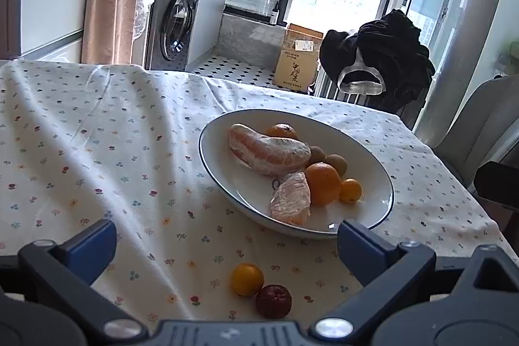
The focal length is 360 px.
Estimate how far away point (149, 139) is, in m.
0.402
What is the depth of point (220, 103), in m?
0.523
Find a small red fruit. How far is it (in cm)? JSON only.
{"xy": [274, 300], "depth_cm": 23.3}
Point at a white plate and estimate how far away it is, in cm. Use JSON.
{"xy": [375, 202], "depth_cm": 34.7}
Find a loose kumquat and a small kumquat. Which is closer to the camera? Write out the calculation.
Loose kumquat: at (246, 278), depth ≈ 24.6 cm
Small kumquat: at (350, 191), depth ≈ 35.7 cm
Compare the depths: 24.6 < 35.7
Closer: loose kumquat
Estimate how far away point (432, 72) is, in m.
1.206
